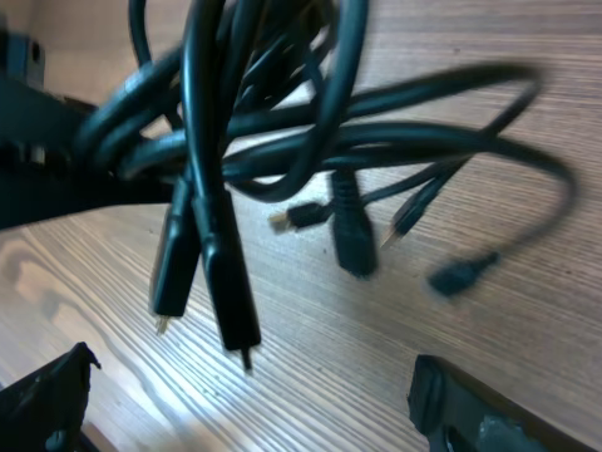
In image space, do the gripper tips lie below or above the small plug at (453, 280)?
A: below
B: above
A

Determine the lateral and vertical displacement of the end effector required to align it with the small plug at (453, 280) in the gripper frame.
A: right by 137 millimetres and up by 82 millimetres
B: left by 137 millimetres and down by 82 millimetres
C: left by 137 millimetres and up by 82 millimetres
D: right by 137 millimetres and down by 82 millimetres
D

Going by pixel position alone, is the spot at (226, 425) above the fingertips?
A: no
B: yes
A

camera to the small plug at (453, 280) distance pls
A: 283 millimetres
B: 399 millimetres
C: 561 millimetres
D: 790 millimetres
A

